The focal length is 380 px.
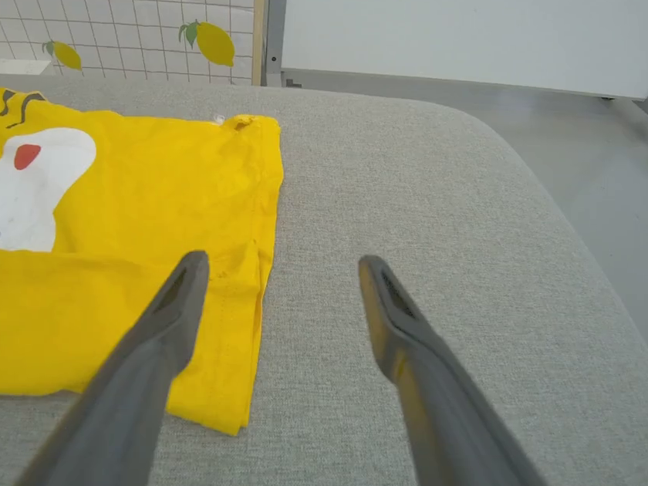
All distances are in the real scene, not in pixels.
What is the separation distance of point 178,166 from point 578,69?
4.145 ft

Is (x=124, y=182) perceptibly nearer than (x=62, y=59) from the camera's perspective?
Yes

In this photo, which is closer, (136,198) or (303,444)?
(303,444)

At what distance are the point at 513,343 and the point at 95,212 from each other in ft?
0.897

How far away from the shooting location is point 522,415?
0.221 metres

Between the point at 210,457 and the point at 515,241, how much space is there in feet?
0.855

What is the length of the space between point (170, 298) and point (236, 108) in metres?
0.313

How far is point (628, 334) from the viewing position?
280 mm

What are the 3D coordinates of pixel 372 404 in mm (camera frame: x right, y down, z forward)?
(24, 82, 201)

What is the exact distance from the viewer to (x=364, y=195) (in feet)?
0.990

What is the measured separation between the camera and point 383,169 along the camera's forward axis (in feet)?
1.084

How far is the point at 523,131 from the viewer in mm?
1139

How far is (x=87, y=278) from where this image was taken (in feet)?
0.652

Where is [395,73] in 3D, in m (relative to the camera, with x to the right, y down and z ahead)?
(0.198, -0.471, 1.080)

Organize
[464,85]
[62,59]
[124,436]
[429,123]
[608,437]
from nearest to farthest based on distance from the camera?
[124,436] < [608,437] < [429,123] < [62,59] < [464,85]

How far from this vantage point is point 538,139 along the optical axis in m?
1.125

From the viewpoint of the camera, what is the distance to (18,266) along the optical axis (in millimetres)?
193

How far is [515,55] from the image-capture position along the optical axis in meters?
1.081

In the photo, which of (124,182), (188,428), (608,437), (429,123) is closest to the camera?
(188,428)

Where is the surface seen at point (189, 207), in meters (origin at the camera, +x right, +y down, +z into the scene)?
(-0.091, -0.024, 0.250)

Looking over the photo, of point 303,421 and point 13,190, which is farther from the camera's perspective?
point 13,190

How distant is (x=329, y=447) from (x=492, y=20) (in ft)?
3.707

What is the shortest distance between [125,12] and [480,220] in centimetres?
80.4
